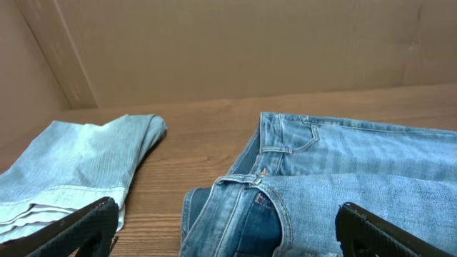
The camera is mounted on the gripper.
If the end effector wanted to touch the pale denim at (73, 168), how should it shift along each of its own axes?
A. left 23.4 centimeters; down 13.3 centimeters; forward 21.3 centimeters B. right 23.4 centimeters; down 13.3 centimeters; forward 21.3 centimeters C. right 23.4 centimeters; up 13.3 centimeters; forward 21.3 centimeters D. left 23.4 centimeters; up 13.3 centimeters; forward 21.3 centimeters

A

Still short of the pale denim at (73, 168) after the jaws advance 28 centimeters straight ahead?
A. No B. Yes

A

